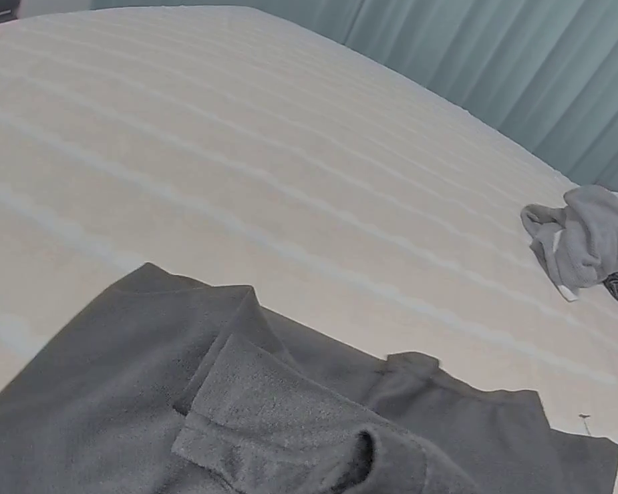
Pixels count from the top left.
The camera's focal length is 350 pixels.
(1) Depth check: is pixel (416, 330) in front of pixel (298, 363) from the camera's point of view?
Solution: No.
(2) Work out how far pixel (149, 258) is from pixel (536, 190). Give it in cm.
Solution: About 77.1 cm.
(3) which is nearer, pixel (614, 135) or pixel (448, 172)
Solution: Pixel (448, 172).
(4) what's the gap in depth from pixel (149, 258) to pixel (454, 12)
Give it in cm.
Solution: About 99.7 cm.
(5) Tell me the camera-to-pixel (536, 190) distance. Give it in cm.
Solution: About 68.1 cm.
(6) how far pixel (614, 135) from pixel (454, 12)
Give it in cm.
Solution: About 89.1 cm.
